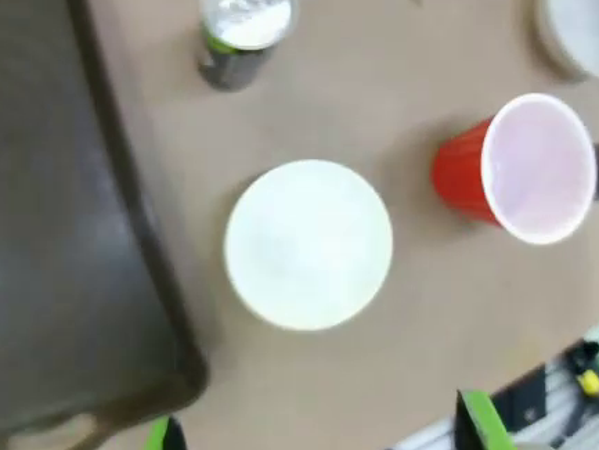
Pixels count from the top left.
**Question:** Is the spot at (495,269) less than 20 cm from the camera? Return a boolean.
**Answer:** false

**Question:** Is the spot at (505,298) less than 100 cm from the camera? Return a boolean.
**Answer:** true

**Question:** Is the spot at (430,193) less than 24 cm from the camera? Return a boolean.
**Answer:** false

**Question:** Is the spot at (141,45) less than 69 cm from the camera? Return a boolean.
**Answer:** true

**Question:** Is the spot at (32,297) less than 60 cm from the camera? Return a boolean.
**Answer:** true

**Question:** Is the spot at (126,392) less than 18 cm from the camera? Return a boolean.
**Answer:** false

